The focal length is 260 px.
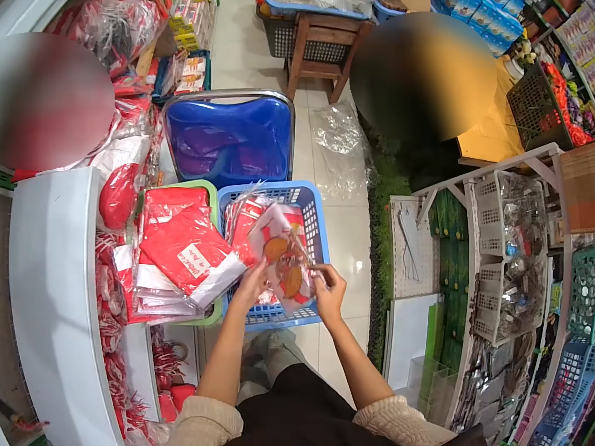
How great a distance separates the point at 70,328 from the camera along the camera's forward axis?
15.64 inches

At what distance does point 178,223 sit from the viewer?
0.638 metres

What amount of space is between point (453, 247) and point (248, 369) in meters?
1.227

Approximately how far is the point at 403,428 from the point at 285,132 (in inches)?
26.08

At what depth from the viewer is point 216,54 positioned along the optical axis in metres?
1.429

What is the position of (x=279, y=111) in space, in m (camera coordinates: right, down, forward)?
(-0.039, -0.272, 0.603)

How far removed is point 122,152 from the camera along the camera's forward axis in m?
0.548

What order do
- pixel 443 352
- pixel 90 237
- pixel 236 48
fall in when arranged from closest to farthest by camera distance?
pixel 90 237, pixel 443 352, pixel 236 48

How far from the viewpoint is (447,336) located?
1181mm

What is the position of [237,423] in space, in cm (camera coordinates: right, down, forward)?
(-8.6, 32.7, 32.7)

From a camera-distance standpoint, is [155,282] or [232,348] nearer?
[232,348]

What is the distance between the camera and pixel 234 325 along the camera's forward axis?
1.582 feet

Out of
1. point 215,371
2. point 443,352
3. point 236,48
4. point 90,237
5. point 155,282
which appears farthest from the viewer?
point 236,48

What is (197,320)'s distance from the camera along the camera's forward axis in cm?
64.6

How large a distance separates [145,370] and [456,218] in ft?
4.949

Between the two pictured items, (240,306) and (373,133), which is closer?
(240,306)

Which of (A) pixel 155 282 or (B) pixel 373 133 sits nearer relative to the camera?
(A) pixel 155 282

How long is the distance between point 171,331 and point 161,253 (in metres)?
0.679

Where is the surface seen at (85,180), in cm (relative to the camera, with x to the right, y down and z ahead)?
(-47.4, -10.4, 44.8)

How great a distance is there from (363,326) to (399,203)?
0.689m

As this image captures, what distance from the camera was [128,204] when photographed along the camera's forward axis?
594mm

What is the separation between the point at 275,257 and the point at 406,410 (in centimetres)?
42.6

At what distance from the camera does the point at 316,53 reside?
105.6 centimetres
